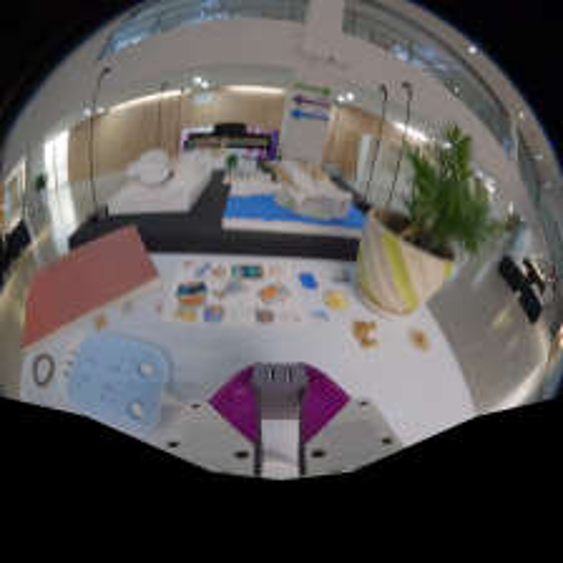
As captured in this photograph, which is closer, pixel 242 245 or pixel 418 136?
pixel 242 245

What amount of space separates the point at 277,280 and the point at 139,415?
1.039 feet

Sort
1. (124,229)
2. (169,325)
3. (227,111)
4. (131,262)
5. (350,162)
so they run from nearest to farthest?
(169,325)
(131,262)
(124,229)
(227,111)
(350,162)

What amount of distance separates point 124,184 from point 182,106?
7.578ft

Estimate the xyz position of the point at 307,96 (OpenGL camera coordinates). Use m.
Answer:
(0.375, 2.632, -2.283)

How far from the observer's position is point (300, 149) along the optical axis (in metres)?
2.85

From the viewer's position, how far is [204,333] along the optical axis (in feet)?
0.95

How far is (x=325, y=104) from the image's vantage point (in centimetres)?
236.6

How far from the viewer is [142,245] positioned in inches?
15.98

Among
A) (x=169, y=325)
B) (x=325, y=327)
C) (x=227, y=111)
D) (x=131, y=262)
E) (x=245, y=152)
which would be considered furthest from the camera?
(x=227, y=111)

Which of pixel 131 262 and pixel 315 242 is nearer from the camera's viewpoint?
pixel 131 262

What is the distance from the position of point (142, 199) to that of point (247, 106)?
489.9 centimetres

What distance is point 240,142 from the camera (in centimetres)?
281.2

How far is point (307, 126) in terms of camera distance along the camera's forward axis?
2.61 m

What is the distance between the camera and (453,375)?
0.27 metres

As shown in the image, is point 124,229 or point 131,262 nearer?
point 131,262

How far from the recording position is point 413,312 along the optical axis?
38.5 centimetres

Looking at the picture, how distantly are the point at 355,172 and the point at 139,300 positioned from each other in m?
5.90

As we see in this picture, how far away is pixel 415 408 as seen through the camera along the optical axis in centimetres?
22.8

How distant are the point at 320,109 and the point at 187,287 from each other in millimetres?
3322

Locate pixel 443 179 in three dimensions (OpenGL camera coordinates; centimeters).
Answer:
(23.0, 14.3, -22.1)

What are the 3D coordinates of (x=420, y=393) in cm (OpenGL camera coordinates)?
(21.0, -17.1, -24.7)

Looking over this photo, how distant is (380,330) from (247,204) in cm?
51.1
